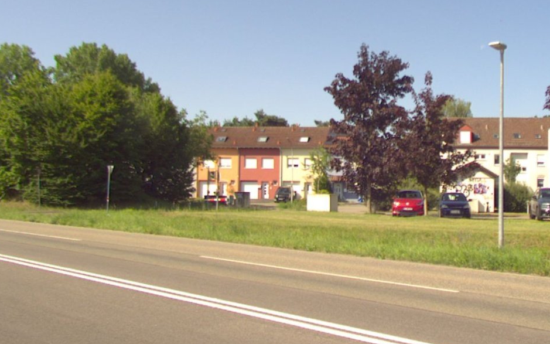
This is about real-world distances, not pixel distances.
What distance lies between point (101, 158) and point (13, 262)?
3193 cm

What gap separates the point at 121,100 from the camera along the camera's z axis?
45.3 metres

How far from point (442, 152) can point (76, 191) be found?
26444 mm

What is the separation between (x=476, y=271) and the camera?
11.2 metres

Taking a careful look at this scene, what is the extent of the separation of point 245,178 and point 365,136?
41.3 m

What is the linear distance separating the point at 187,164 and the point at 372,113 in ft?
64.0

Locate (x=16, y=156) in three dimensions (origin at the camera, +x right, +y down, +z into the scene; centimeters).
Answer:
(-1734, -100, 4193)

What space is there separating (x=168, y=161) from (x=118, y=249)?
112ft

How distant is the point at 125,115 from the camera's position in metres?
44.2

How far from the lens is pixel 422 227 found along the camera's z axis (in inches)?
960

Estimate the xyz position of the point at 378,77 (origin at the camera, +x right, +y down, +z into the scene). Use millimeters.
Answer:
(6175, -5446, 34098)

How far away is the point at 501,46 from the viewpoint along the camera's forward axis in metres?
14.7

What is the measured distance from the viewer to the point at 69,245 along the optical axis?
1624 cm

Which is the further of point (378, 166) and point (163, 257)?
point (378, 166)

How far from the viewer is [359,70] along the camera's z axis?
3316 cm

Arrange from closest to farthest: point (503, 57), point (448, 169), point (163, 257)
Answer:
point (163, 257) < point (503, 57) < point (448, 169)

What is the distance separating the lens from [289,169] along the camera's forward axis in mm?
78929

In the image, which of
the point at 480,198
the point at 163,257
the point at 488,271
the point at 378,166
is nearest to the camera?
the point at 488,271

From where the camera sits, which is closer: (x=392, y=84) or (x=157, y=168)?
(x=392, y=84)

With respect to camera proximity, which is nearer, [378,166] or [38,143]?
[378,166]

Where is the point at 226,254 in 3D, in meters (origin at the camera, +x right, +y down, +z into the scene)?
(-1.10, 1.88, 13.91)

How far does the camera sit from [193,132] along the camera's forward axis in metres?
55.7

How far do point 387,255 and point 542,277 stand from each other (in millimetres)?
3754
